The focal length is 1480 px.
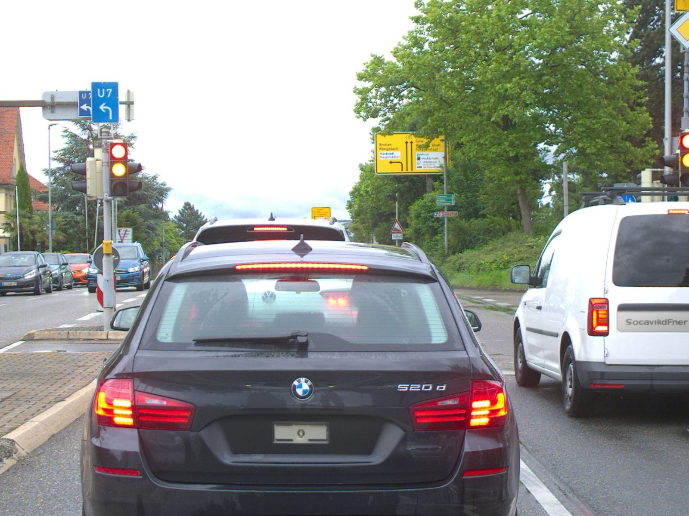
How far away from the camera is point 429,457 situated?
541 centimetres

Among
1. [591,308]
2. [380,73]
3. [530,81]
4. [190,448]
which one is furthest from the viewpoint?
[380,73]

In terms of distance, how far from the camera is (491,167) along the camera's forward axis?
6530 cm

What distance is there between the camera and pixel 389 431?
18.1 feet

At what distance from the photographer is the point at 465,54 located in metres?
53.8

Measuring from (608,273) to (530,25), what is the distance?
44.3 m

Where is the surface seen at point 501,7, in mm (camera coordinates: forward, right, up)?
(54295, 5777, 9170)

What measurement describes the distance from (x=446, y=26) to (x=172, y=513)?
51571 millimetres

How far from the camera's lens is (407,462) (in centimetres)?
551

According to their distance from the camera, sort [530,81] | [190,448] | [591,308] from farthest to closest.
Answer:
[530,81]
[591,308]
[190,448]

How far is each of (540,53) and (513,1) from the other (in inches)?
81.2

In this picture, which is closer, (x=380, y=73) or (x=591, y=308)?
(x=591, y=308)

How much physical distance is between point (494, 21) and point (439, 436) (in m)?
48.2

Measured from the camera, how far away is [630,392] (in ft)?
37.7

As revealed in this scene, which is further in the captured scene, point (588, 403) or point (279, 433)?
point (588, 403)

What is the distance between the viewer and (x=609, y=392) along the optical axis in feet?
37.6

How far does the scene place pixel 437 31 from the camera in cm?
5600

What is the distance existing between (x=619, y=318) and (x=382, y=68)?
149 feet

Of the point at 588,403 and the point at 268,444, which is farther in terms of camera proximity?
the point at 588,403

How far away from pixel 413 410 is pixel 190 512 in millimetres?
916

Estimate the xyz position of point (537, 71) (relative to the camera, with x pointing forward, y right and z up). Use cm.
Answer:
(5301, 694, 665)

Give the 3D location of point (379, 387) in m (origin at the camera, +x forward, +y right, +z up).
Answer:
(5.52, 0.13, -0.48)

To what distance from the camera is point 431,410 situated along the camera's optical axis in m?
5.38
